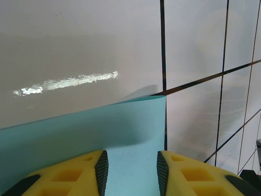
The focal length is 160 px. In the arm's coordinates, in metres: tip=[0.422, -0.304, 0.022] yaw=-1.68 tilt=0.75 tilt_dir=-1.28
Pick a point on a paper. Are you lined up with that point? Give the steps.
Paper: pixel (81, 135)
Spot straight below the gripper: (121, 150)
Offset right in the picture ≈ -0.025 m
Offset up in the picture ≈ 0.017 m
Picture right, in the arm's axes = (cos(yaw), sin(yaw)) = (cos(-1.68), sin(-1.68)) = (-0.109, -0.994)
Picture up, in the arm's axes = (-sin(yaw), cos(yaw)) = (0.994, -0.109)
Move = offset right × picture right + offset up × picture up = -0.025 × (-0.109, -0.994) + 0.017 × (0.994, -0.109) = (0.020, 0.023) m
Goal = tip + move = (0.422, -0.304) + (0.020, 0.023) = (0.442, -0.281) m
Length of the move = √(0.020² + 0.023²) = 0.030 m
Lined up (within 0.02 m)? 0.030 ≥ 0.02, so no
